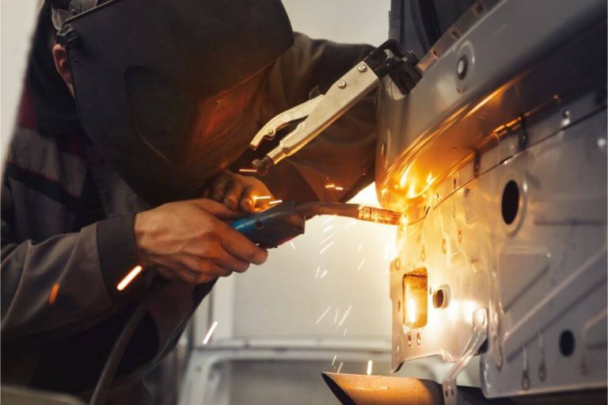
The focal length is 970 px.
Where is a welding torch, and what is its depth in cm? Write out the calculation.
Location: (297, 217)
Endpoints: (230, 225), (398, 212)
Apparent size = sqrt((398 - 230)**2 + (225 - 212)**2) = 169 px
True size ~ 16.5 cm
Distance = focal length * true size / apparent size = 970 * 16.5 / 169 = 94.7 cm
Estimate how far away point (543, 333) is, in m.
0.687
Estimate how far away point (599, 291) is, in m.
0.650
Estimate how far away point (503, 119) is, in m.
0.732
